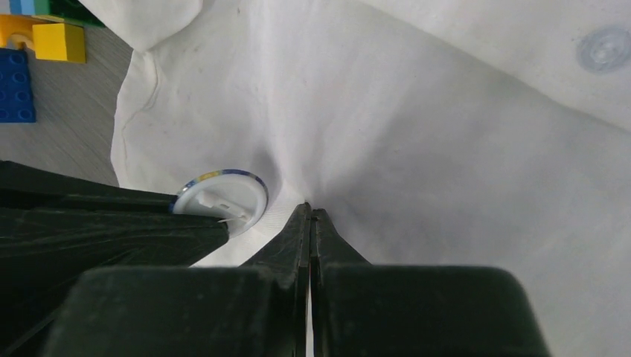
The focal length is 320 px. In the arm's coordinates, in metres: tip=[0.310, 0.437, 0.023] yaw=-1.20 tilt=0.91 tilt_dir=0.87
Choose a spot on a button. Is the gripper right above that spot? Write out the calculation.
Button: pixel (606, 44)
Where the gripper would land: (310, 215)
Gap right in the image ≈ 0.099 m
Gap up in the image ≈ 0.061 m
Image right, in the arm's axes = (cos(yaw), sin(yaw)) = (cos(-1.20), sin(-1.20)) = (0.362, -0.932)
Image up, in the arm's axes = (-sin(yaw), cos(yaw)) = (0.932, 0.362)
Move = gap right * image right + gap up * image up = 0.099 * (0.362, -0.932) + 0.061 * (0.932, 0.362) = (0.093, -0.070) m
Target = tip + move = (0.310, 0.437) + (0.093, -0.070) = (0.403, 0.367) m
Length of the move = sqrt(0.093^2 + (-0.070)^2) = 0.116 m
Lined up (within 0.02 m)? 0.116 >= 0.02, so no
